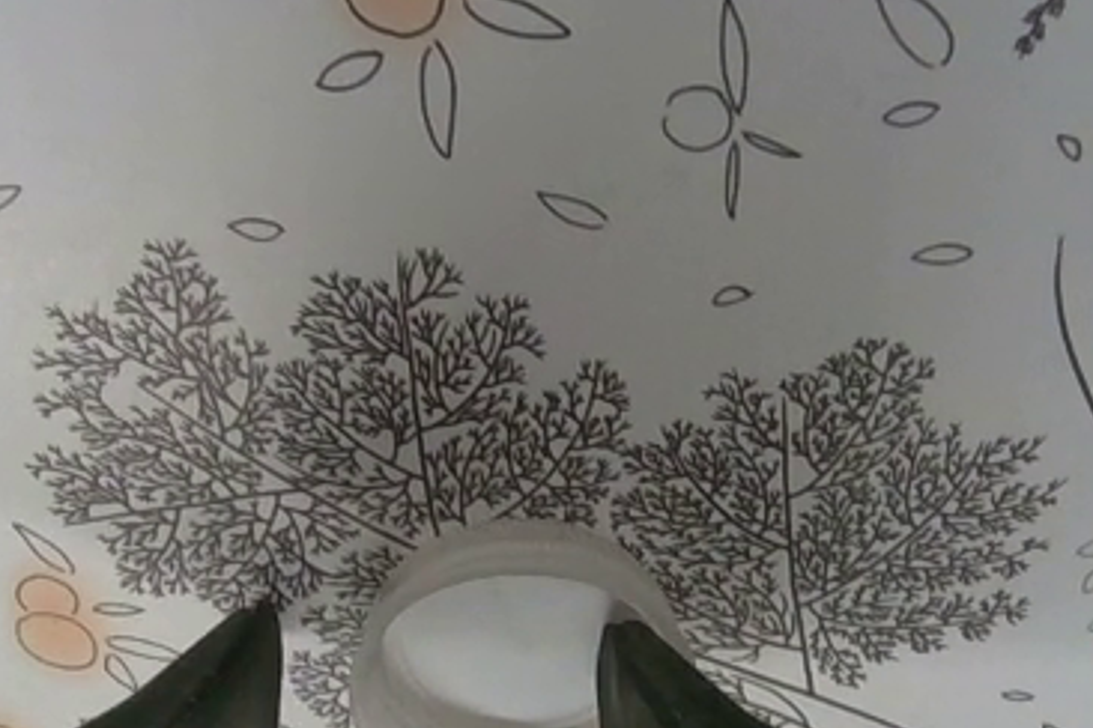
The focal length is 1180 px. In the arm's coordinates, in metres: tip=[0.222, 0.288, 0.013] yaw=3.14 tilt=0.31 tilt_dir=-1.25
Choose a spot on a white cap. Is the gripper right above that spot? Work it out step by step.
White cap: pixel (503, 708)
Spot straight below the gripper: (440, 622)
Offset right in the image ≈ 0.008 m
Offset up in the image ≈ -0.014 m
Image right, in the arm's axes = (cos(yaw), sin(yaw)) = (cos(3.14), sin(3.14)) = (-1.000, 0.002)
Image up, in the arm's axes = (-sin(yaw), cos(yaw)) = (-0.002, -1.000)
Move = offset right * image right + offset up * image up = 0.008 * (-1.000, 0.002) + (-0.014) * (-0.002, -1.000) = (-0.008, 0.014) m
Target = tip + move = (0.222, 0.288) + (-0.008, 0.014) = (0.214, 0.302) m
Length of the move = sqrt((-0.008)^2 + 0.014^2) = 0.016 m
Lined up (within 0.02 m)? 0.016 < 0.02, so yes
